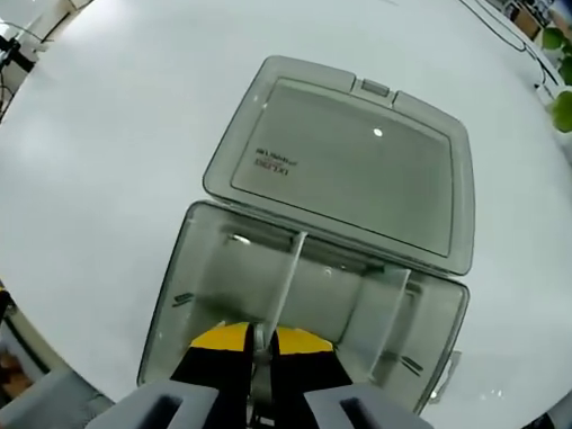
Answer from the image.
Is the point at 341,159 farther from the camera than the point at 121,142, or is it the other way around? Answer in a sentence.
The point at 121,142 sits farther back.
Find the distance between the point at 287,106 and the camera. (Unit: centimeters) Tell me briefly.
14.3 centimeters.
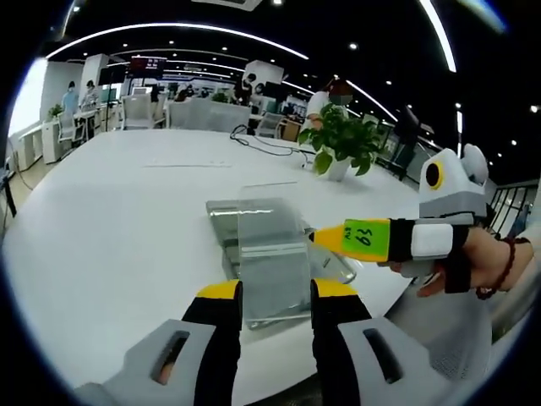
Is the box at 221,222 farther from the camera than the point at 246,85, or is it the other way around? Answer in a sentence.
The point at 246,85 sits farther back.
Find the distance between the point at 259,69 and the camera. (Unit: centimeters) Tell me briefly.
427.1 centimeters.
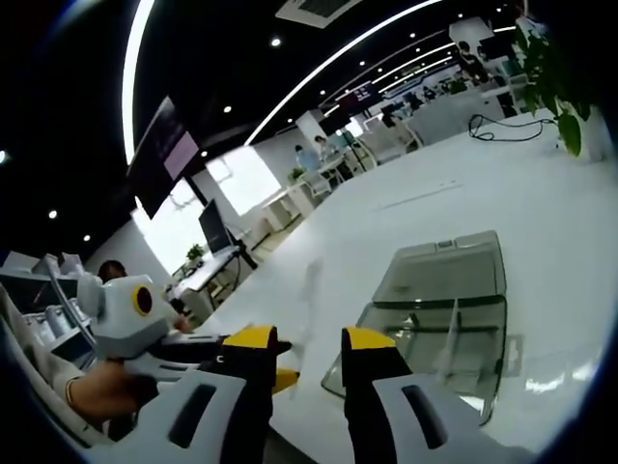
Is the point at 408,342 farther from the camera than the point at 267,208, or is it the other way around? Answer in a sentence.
The point at 267,208 sits farther back.
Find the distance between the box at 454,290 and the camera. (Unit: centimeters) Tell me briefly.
17.9 centimeters.
